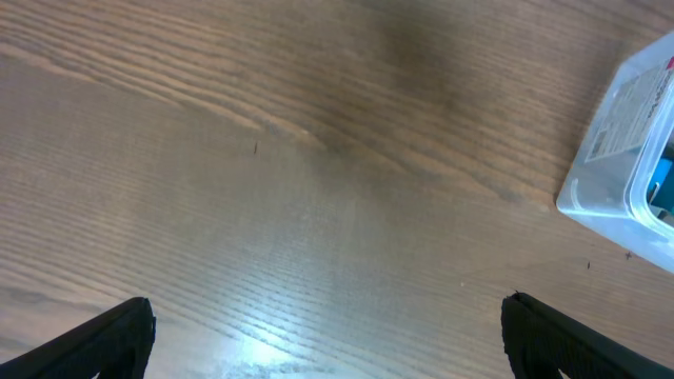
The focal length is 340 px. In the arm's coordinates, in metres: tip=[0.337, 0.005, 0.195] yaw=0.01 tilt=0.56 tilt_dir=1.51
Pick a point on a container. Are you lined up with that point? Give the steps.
Container: at (612, 184)
Going straight down, the gripper lands at: (326, 254)
Offset right in the picture ≈ 0.205 m
Offset up in the picture ≈ 0.056 m
Picture right, in the arm's axes = (cos(yaw), sin(yaw)) = (cos(0.01), sin(0.01)) = (1.000, 0.010)
Picture up, in the arm's axes = (-sin(yaw), cos(yaw)) = (-0.010, 1.000)
Move = offset right × picture right + offset up × picture up = 0.205 × (1.000, 0.010) + 0.056 × (-0.010, 1.000) = (0.204, 0.058) m
Target = tip + move = (0.337, 0.005) + (0.204, 0.058) = (0.541, 0.063) m
Length of the move = √(0.204² + 0.058²) = 0.212 m
Lined up (within 0.02 m)? 0.212 ≥ 0.02, so no
